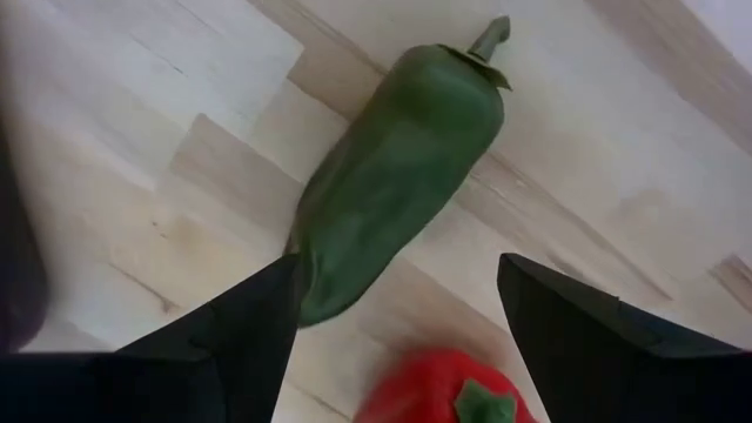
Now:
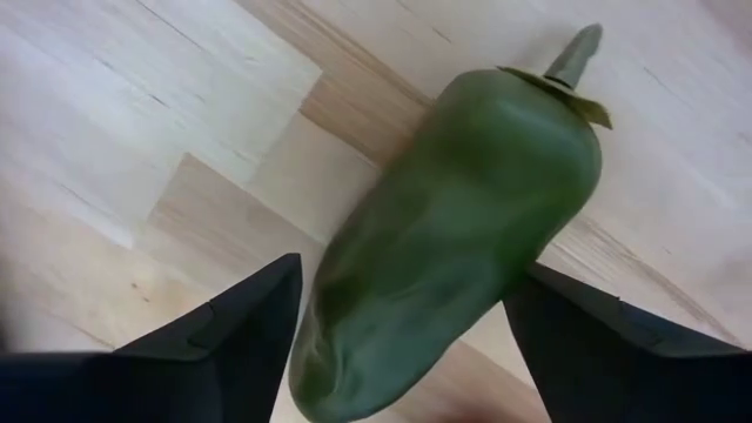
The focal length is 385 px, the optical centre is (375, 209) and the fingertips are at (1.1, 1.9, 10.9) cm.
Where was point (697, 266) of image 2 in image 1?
[598, 204]
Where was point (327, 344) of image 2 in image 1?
[305, 252]
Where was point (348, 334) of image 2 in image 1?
[320, 244]
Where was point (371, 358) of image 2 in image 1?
[339, 262]
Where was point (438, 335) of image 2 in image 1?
[388, 240]
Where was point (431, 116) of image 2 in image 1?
[382, 78]
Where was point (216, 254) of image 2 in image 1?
[220, 195]
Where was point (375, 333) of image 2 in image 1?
[341, 242]
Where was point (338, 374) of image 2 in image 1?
[314, 276]
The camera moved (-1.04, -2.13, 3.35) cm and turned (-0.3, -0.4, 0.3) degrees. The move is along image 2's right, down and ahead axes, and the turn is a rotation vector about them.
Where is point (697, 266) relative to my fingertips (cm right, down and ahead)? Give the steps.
Same point in image 1: (598, 204)
Lens distortion: small
Without the rotation = (598, 204) rotated by (0.3, 0.4, -0.3) degrees = (602, 201)
Shift in x = 602 − 697 = -95 px
Pixels from centre = 602 − 375 = 227 px
Depth = (focal length × move right − pixels from centre × move ahead) ÷ shift = (385 × (-1.04) − 227 × 3.35) ÷ (-95) = (-400.4 − 760.45) ÷ (-95) = -1160.85 ÷ (-95) = 12.2 cm
Right of the camera ≈ 10.4 cm
Down from the camera ≈ 1.8 cm
From the fingertips = (right, down, depth) − fingertips = (10.4, 1.8, 12.2) − (1.1, 1.9, 10.9) = (9.3, -0.1, 1.3) cm
Between the fingers? no
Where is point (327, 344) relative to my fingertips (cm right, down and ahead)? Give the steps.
Same point in image 1: (305, 252)
Lens distortion: small
Without the rotation = (305, 252) rotated by (0.3, 0.4, -0.3) degrees = (308, 250)
Shift in y = 250 − 344 = -94 px
Pixels from centre = 250 − 209 = 41 px
Depth = (focal length × move down − pixels from centre × move ahead) ÷ shift = (385 × (-2.13) − 41 × 3.35) ÷ (-94) = (-820.05 − 137.35) ÷ (-94) = -957.4 ÷ (-94) = 10.2 cm
Right of the camera = (x − centre x) × depth ÷ focal length = (327 − 375) × 10.2 ÷ 385 = -1.3 cm
Down from the camera = (y − centre y) × depth ÷ focal length = (344 − 209) × 10.2 ÷ 385 = 3.6 cm
From the fingertips = (right, down, depth) − fingertips = (-1.3, 3.6, 10.2) − (1.1, 1.9, 10.9) = (-2.4, 1.7, -0.7) cm
Between the fingers? maybe
